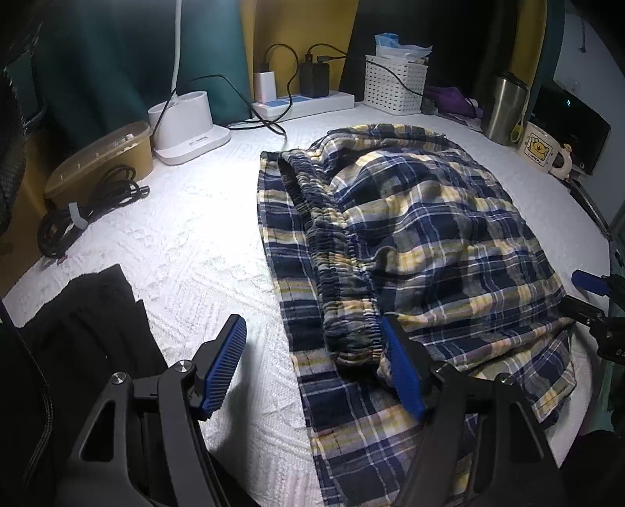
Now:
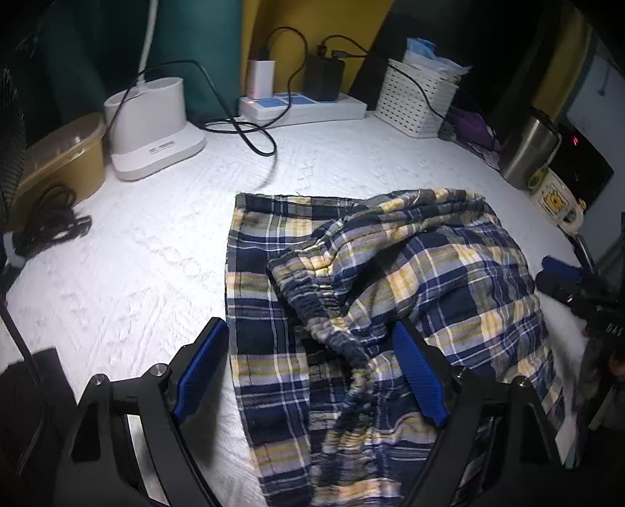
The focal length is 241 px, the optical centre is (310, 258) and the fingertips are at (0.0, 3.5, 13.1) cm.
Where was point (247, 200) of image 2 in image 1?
[268, 155]
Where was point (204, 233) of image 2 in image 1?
[240, 182]
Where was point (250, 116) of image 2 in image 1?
[262, 114]
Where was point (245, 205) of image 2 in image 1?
[267, 157]
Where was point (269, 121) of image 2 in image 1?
[277, 117]
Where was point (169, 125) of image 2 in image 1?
[201, 125]
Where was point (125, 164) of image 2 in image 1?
[170, 153]
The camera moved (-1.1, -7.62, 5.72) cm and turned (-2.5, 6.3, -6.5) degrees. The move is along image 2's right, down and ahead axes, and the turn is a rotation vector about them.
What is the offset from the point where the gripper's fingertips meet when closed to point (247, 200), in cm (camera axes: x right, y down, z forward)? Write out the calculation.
In image 1: (268, 155)
Lens distortion: too large to triangulate
Depth ≈ 14.6 cm
Right of the camera ≈ -4.0 cm
Down from the camera ≈ -3.7 cm
Offset = (right, down, depth) - fingertips = (-4.0, -3.7, 14.6) - (0.0, 3.5, 13.1) = (-4.0, -7.2, 1.5) cm
Between the fingers? no
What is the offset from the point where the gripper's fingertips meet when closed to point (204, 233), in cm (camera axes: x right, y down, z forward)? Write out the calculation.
In image 1: (240, 182)
Lens distortion: too large to triangulate
Depth ≈ 15.3 cm
Right of the camera ≈ -7.3 cm
Down from the camera ≈ -1.7 cm
Offset = (right, down, depth) - fingertips = (-7.3, -1.7, 15.3) - (0.0, 3.5, 13.1) = (-7.3, -5.2, 2.2) cm
Between the fingers? no
